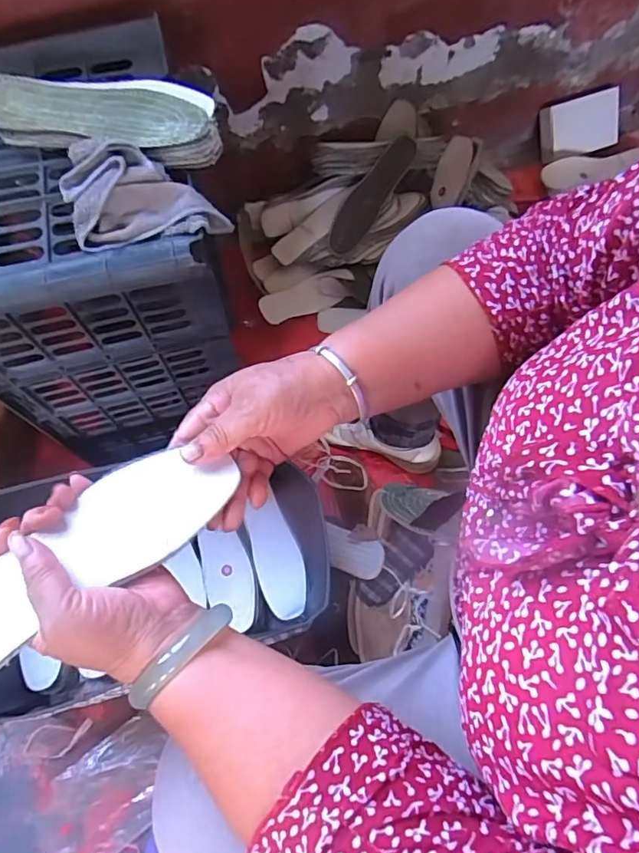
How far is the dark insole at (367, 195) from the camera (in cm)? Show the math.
Endpoints: (413, 138), (331, 251)
True size ~ 25.0 cm
Size in pixels = sqrt((413 - 331)**2 + (251 - 138)**2) = 140 px
Focal length ~ 500 px
Distance from the camera = focal length * true size / size in pixels = 500 * 25.0 / 140 = 89.3 cm
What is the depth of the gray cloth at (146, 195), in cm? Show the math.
Endpoints: (75, 238), (228, 218)
True size ~ 13.6 cm
Size in pixels = sqrt((228 - 75)**2 + (238 - 218)**2) = 154 px
Distance from the camera = focal length * true size / size in pixels = 500 * 13.6 / 154 = 44.2 cm
